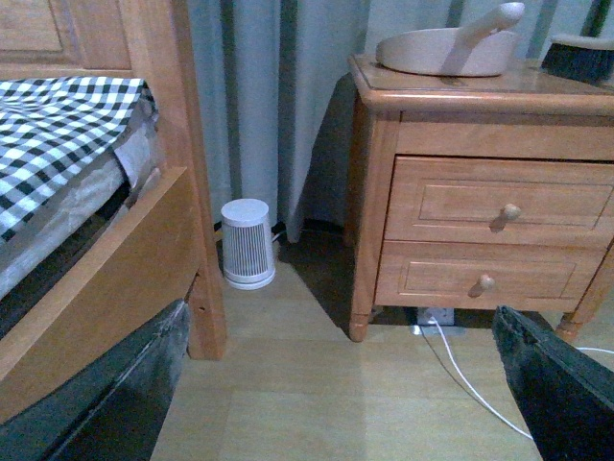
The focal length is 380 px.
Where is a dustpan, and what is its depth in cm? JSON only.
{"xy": [441, 53], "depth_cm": 59.2}
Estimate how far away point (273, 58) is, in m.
0.82
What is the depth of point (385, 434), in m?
0.62
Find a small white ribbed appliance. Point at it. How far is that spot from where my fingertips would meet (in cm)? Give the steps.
Where the fingertips would meet: pixel (340, 316), depth: about 10.2 cm
Small white ribbed appliance: pixel (247, 243), depth: about 86.7 cm
Forward = object depth - fingertip depth = 86.7 - 10.2 = 76.5 cm
Right of the fingertips: about -14.3 cm
Down from the fingertips: about -0.3 cm
Distance = sqrt(forward^2 + right^2 + down^2) = sqrt(76.5^2 + (-14.3)^2 + (-0.3)^2) = 77.8 cm
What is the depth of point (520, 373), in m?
0.09
